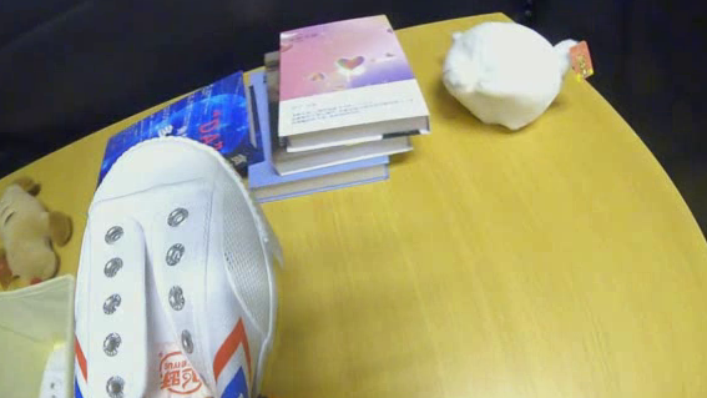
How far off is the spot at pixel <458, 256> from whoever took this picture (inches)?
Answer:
Looks like 16.4 in.
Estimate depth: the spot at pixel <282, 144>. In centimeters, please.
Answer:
Roughly 46.4 cm.
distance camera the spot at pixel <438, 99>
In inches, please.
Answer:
Approximately 22.5 in.
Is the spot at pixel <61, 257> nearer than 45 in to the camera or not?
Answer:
yes
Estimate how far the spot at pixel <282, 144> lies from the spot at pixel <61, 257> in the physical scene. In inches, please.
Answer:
About 15.4 in, straight-line.
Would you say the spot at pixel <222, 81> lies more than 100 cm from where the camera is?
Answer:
no
